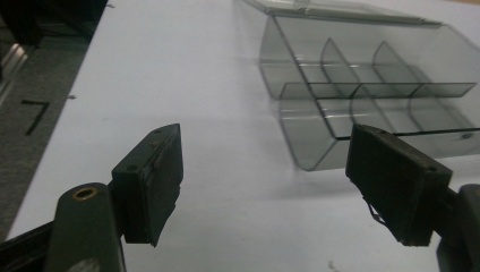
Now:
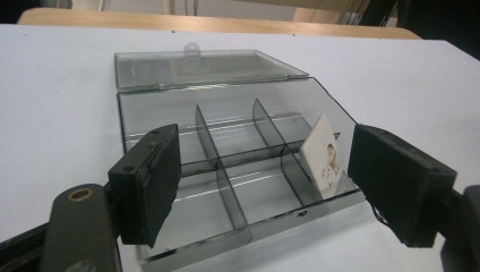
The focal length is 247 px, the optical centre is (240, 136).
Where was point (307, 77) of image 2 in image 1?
[440, 24]
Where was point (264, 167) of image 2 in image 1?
[386, 106]
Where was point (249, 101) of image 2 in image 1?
[374, 43]
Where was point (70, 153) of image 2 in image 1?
[213, 67]
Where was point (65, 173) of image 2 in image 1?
[212, 82]
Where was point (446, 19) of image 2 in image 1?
out of view
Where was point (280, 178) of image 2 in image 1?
[405, 118]
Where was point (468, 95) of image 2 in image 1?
out of view
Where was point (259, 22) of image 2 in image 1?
out of view
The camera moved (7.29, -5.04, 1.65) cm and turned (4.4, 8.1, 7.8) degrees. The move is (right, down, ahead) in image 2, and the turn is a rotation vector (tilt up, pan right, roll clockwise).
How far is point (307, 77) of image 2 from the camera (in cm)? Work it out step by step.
Same point in image 1: (440, 24)
Lens distortion: small
Corrected for the turn = (440, 24) rotated by (-4.4, -8.1, -7.8) degrees = (370, 34)
Parallax in x = 370 - 307 = 63 px
Pixels from centre = 370 - 240 = 130 px
Depth = (focal length · move right - pixels from centre · move ahead) / parallax = (247 · 7.29 - 130 · 1.65) / 63 = (1800.63 - 214.5) / 63 = 1586.13 / 63 = 25.2 cm
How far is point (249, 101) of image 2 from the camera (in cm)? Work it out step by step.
Same point in image 1: (374, 43)
Lens distortion: small
Corrected for the turn = (374, 43) rotated by (-4.4, -8.1, -7.8) degrees = (318, 55)
Parallax in x = 318 - 249 = 69 px
Pixels from centre = 318 - 240 = 78 px
Depth = (focal length · move right - pixels from centre · move ahead) / parallax = (247 · 7.29 - 78 · 1.65) / 69 = (1800.63 - 128.7) / 69 = 1671.93 / 69 = 24.2 cm
